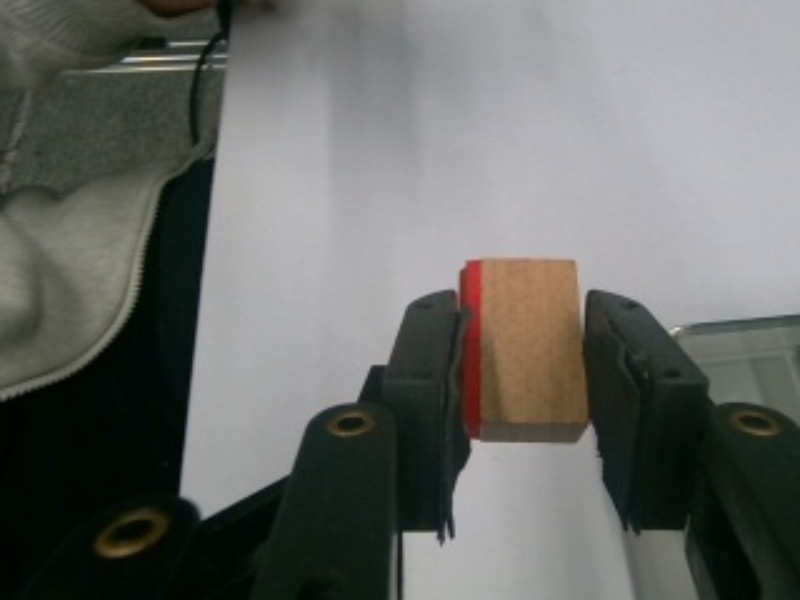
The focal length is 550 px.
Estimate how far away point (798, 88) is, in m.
0.279
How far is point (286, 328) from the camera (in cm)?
21.7
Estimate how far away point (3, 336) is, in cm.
22.8
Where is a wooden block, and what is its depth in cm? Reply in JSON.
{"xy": [523, 358], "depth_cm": 8.7}
